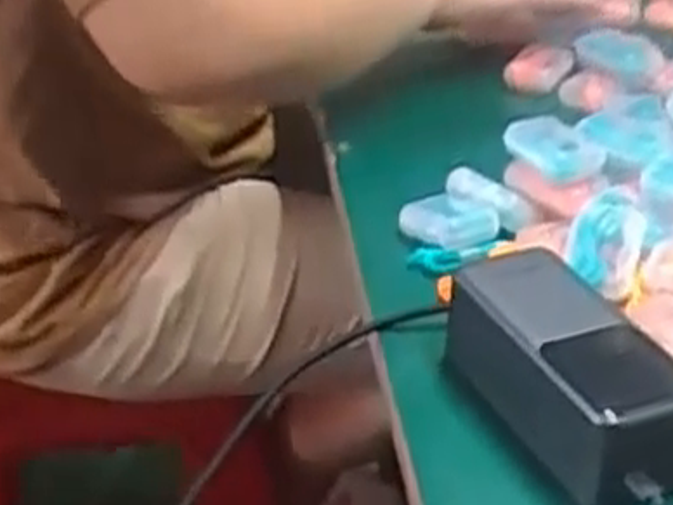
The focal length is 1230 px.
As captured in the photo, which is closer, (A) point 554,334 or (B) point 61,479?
(A) point 554,334

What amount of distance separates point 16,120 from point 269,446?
0.387 meters

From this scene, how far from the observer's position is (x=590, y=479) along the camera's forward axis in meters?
0.489

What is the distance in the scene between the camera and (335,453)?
1.080 m

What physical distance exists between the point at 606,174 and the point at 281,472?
0.555 meters

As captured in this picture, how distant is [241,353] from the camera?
86.7cm

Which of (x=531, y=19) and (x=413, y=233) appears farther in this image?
(x=531, y=19)

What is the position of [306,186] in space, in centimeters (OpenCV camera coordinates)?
(-2.4, -5.2, 98.8)

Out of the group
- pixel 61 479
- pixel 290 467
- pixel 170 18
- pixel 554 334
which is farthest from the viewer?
pixel 61 479

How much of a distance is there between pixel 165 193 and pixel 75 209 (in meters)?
0.078

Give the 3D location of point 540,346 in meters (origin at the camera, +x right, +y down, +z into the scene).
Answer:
(0.083, 0.038, 0.499)

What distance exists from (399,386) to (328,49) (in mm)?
246

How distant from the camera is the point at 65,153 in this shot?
86.2 cm

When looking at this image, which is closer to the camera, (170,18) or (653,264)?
(653,264)

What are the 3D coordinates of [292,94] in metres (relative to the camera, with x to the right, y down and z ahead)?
(-0.027, -0.095, 0.746)

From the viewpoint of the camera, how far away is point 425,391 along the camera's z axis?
57.0 cm

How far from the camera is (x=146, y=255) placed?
83.5 centimetres

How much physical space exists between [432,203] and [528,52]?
0.642ft

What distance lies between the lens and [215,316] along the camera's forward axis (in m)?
0.846

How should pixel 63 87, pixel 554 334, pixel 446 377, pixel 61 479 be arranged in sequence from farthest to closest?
pixel 61 479, pixel 63 87, pixel 446 377, pixel 554 334

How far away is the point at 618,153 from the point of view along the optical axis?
64.4 cm

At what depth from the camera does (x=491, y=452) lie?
521 mm

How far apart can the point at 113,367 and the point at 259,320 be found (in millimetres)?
121
